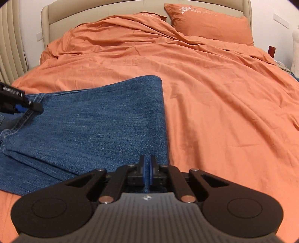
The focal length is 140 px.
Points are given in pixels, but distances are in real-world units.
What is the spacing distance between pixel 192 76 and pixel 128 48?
1.219ft

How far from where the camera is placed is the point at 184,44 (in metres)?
0.55

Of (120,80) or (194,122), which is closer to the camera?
(194,122)

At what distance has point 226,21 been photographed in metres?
0.64

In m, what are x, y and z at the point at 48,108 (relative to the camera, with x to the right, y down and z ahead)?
(-0.185, -0.032, 0.207)

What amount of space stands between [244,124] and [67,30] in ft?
4.32

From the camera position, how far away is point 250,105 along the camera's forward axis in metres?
0.22

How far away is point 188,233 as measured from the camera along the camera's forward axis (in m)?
0.04

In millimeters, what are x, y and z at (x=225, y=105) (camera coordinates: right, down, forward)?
(141, -39, 229)

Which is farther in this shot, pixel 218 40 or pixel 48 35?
pixel 48 35

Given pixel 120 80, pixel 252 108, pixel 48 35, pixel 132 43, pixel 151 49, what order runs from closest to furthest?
pixel 252 108 < pixel 120 80 < pixel 151 49 < pixel 132 43 < pixel 48 35

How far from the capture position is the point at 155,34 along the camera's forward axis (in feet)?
2.02

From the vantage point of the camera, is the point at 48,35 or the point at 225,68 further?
the point at 48,35

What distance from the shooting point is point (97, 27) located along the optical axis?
64.0 centimetres

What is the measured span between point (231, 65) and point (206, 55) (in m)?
0.11

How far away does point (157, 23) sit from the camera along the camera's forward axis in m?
0.62

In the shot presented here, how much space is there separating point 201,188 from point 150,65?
37.1 cm

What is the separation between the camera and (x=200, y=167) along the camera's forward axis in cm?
14.4

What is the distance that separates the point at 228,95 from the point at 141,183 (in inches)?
9.80

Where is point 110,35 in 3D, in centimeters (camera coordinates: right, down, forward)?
(-20.9, -49.7, 62.5)

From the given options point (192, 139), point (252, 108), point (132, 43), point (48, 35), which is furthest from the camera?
point (48, 35)

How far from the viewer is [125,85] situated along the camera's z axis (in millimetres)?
216
